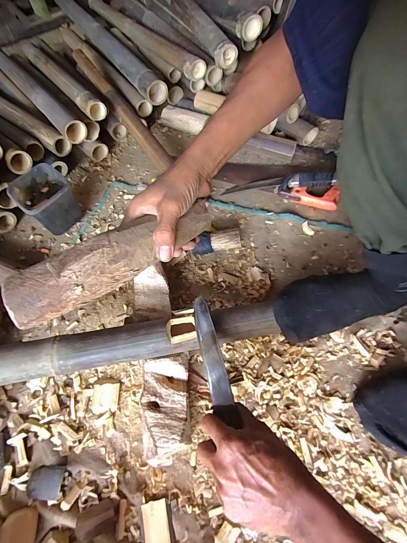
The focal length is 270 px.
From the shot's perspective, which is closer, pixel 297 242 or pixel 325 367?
pixel 325 367

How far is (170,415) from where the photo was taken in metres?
0.434

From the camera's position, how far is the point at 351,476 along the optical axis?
1.450ft

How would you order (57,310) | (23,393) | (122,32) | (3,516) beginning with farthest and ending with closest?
(122,32) > (23,393) > (3,516) > (57,310)

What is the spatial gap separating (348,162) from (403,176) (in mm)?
47

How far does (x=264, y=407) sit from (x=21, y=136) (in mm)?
855

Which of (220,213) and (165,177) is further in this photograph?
(220,213)

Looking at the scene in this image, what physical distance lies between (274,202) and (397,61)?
1.630 ft

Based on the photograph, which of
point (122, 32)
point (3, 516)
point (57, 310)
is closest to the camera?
point (57, 310)

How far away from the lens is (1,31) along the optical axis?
3.493 feet

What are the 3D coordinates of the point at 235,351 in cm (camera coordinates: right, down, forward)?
(5.7, 14.2, 51.7)

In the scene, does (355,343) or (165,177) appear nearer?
(165,177)

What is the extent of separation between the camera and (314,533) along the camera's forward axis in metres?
0.286

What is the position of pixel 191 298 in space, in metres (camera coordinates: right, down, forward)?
(-0.025, 0.052, 0.565)

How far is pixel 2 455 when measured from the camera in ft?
1.447

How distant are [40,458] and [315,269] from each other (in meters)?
0.599

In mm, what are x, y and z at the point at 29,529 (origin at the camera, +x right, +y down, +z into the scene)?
(-246, 360, 402)

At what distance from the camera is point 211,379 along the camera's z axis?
40.9 centimetres

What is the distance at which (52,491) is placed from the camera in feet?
1.355

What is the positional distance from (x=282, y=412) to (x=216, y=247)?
0.319m

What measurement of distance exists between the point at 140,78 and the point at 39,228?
19.19 inches

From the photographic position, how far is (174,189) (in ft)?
1.016

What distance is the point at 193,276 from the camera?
23.32 inches
